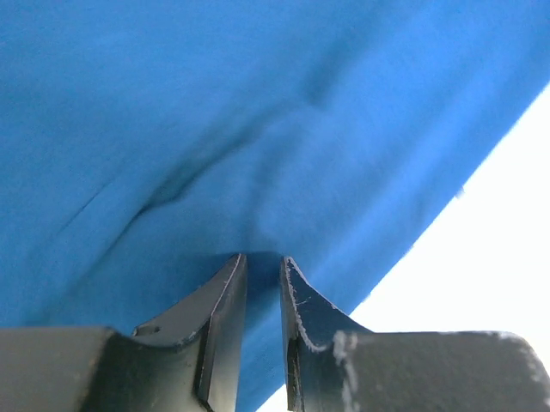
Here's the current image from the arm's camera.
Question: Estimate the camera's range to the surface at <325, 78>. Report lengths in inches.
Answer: 5.9 inches

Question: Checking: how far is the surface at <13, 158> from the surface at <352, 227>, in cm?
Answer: 13.8 centimeters

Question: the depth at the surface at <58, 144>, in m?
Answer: 0.113 meters

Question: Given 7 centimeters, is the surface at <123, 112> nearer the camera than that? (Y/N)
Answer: N

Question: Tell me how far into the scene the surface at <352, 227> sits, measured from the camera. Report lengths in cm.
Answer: 16.5 centimeters

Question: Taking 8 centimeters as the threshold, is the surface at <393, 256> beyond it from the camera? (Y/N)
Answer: Y

